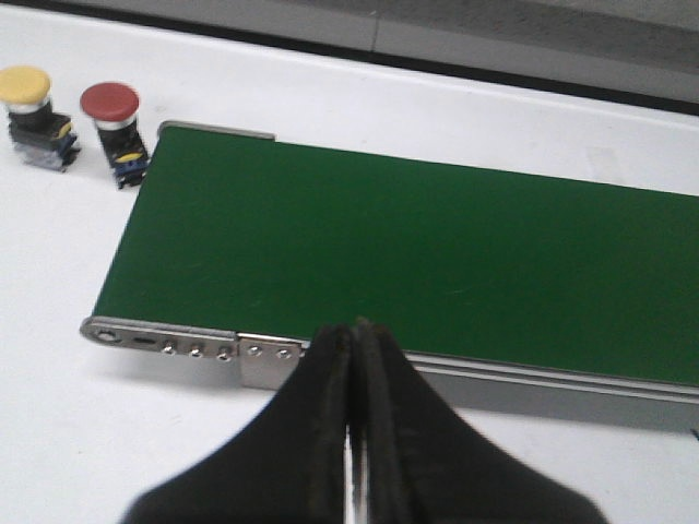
Comparing the surface at 120,207 with the surface at 497,432, the object at greater depth is the surface at 120,207.
Comparing the surface at 429,190 with the surface at 472,306, the object at greater depth is the surface at 429,190.
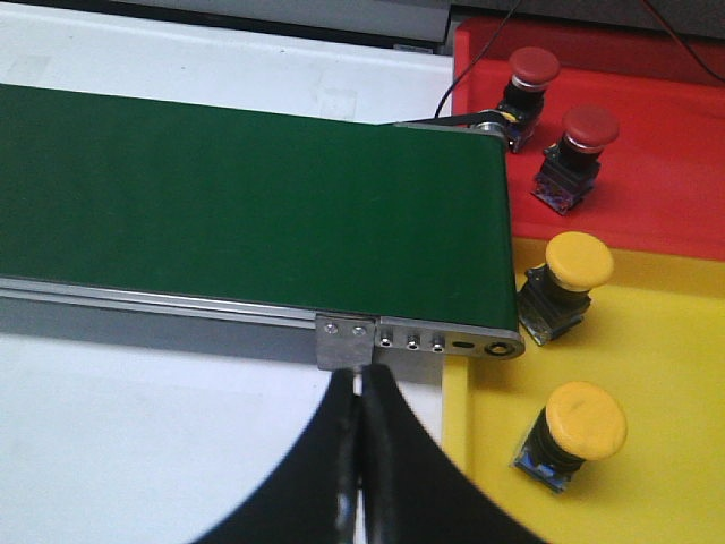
Comparing the surface at 296,77 with the surface at 580,374, the object at greater depth is the surface at 296,77.
Comparing the surface at 614,95 with the surface at 275,169, the object at greater depth is the surface at 614,95.
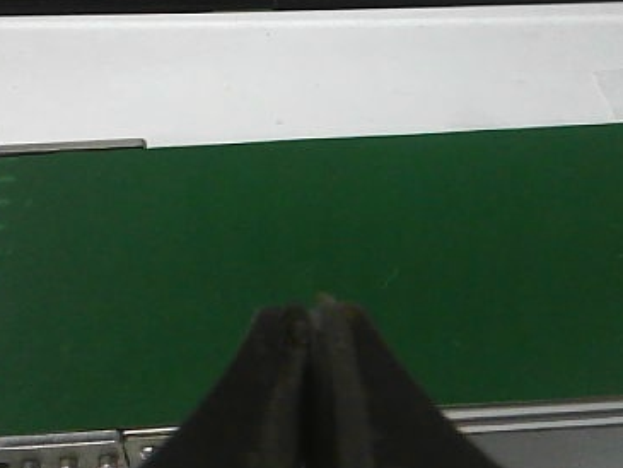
Comparing the surface at 610,16 with the surface at 50,257, the object at greater depth is the surface at 610,16.
Comparing the surface at 613,89 with the surface at 21,431, the object at greater depth is the surface at 613,89.
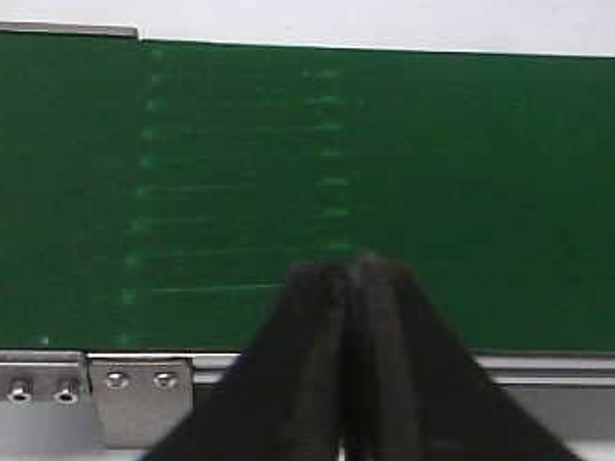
Comparing the surface at 558,350 with the surface at 363,337, the object at greater depth is the surface at 558,350.
Comparing the surface at 328,302 with the surface at 371,32, the object at greater depth is the surface at 371,32.
